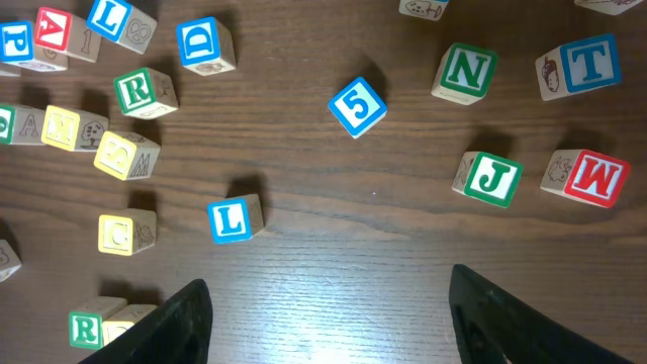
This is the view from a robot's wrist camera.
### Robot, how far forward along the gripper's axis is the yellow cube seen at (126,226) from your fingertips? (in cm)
It's 14.2 centimetres.

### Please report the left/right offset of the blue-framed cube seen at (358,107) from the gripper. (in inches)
Something like 1.0 inches to the right.

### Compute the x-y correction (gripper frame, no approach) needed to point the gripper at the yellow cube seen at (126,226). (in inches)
The in-plane displacement from the gripper axis to the yellow cube seen at (126,226) amounts to 5.9 inches to the left and 2.6 inches down.

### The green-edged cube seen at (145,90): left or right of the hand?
left

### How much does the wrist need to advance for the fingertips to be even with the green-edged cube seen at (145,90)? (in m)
Close to 0.174 metres.

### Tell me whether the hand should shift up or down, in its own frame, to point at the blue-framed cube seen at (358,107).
For pointing at the blue-framed cube seen at (358,107), the required vertical shift in the tool frame is up.

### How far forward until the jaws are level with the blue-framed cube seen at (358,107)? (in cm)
About 14.8 centimetres along the axis.

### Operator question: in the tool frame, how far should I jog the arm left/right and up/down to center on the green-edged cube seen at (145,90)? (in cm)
Shift 13.1 centimetres to the left and 3.2 centimetres up.

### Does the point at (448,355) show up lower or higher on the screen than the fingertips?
The point at (448,355) is lower in the image.

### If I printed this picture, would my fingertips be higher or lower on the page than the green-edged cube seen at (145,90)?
In the picture, the fingertips appear lower than the green-edged cube seen at (145,90).

